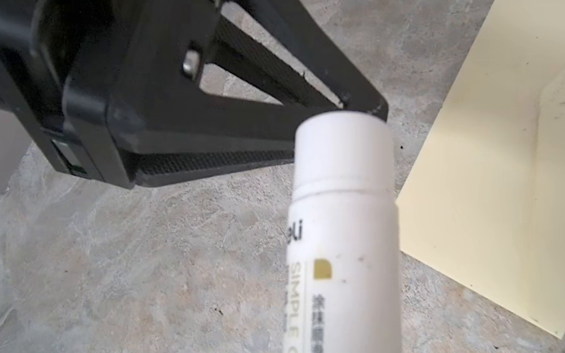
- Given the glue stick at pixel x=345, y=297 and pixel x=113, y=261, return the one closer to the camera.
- Closer: the glue stick at pixel x=345, y=297
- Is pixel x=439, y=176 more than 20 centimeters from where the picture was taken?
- Yes.
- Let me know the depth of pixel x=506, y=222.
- I'd estimate 21.6 centimeters.
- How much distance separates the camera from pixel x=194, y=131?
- Maybe 10.8 centimeters.
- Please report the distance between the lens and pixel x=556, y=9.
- Looks like 23.8 centimeters.
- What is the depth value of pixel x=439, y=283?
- 22.8 centimeters, roughly.
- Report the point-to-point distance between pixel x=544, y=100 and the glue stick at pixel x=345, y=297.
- Just about 21.3 centimeters.
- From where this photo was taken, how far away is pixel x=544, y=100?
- Depth: 22.5 centimeters.
